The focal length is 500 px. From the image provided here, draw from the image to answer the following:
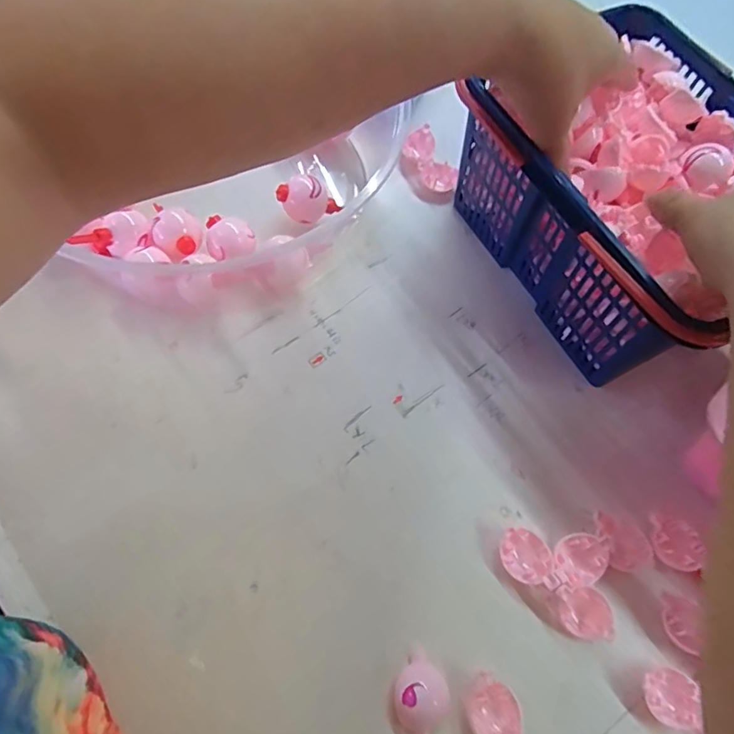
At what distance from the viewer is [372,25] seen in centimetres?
20.0

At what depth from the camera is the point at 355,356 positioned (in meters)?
0.36

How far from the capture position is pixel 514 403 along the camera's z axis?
0.35 metres

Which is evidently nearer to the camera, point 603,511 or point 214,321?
point 603,511

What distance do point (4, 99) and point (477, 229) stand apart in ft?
1.03

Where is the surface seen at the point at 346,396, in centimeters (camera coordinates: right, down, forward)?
(-1.4, 2.1, 34.9)

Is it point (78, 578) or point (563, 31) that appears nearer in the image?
point (563, 31)

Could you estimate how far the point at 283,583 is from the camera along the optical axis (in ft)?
0.97

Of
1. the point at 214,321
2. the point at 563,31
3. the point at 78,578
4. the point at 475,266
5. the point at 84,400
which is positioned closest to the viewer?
the point at 563,31

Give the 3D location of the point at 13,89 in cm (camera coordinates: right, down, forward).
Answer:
(-11.7, -9.1, 17.0)

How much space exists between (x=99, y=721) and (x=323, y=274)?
0.30 metres

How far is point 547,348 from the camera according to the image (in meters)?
0.38

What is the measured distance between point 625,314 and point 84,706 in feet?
1.15

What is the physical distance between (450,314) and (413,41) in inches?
7.93

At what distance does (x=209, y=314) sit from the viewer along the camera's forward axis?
367 millimetres

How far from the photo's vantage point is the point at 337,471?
327 millimetres

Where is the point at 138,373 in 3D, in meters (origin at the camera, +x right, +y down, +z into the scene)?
(-0.158, 0.006, 0.346)

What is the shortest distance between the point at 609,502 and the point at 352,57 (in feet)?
0.95

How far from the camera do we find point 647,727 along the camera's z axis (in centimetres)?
26.9

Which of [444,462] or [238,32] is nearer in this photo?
[238,32]

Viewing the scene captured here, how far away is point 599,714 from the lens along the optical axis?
275 mm

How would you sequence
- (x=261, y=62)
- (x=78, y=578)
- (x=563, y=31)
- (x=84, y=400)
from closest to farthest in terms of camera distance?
(x=261, y=62) → (x=563, y=31) → (x=78, y=578) → (x=84, y=400)

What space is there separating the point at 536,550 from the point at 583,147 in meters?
0.27
